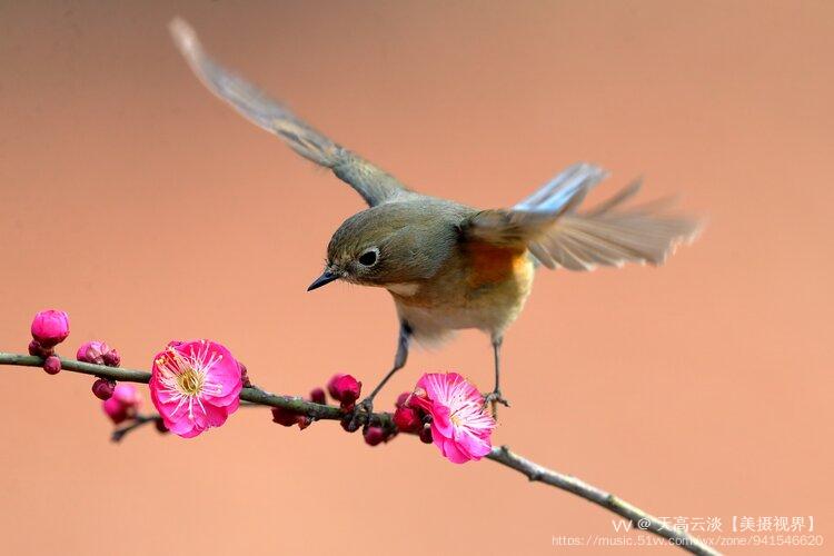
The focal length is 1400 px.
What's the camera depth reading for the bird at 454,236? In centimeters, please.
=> 37.5
